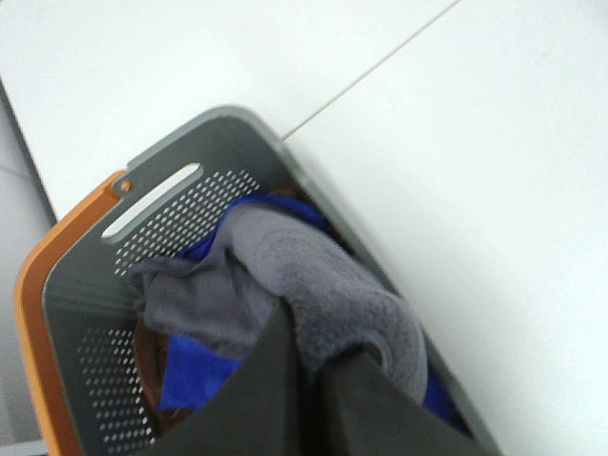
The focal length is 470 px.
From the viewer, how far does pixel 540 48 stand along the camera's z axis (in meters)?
0.54

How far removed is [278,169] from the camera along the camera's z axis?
0.48 metres

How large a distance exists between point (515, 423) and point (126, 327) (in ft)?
1.30

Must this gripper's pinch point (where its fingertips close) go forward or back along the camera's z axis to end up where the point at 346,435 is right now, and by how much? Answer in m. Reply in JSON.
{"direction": "back", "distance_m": 0.058}

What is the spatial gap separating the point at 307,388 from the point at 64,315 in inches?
16.28

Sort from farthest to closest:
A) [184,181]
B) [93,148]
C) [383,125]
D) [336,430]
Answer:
[93,148] > [383,125] > [184,181] > [336,430]

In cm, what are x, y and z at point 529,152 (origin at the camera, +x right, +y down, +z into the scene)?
(24.3, -5.8, 50.4)

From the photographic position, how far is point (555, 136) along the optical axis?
501mm

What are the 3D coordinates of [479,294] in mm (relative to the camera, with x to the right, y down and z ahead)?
(179, 88, 475)

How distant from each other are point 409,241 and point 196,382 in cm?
26.4

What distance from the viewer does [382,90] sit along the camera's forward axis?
57.9cm

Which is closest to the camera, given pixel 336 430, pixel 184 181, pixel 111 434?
pixel 336 430

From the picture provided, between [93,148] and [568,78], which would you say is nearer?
[568,78]

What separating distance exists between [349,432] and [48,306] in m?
0.44

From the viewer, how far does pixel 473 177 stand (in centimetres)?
51.3

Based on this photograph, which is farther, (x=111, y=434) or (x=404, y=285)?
(x=404, y=285)

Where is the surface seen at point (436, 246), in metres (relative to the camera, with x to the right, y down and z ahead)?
(0.144, 0.042, 0.502)

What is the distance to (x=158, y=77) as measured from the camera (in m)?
0.69

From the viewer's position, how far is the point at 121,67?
28.33 inches

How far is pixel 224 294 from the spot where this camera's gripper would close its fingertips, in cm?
35.1

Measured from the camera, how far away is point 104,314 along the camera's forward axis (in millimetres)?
485

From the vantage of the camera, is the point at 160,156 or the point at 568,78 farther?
the point at 568,78

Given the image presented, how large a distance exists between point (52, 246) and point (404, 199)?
0.36 meters

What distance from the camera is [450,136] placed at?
1.756 feet

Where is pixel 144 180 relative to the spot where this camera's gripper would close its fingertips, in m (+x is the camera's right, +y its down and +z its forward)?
(-0.143, -0.056, 0.307)

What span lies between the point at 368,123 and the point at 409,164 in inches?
2.96

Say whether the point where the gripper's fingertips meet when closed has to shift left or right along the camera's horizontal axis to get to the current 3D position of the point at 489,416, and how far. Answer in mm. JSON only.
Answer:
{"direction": "right", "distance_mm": 174}
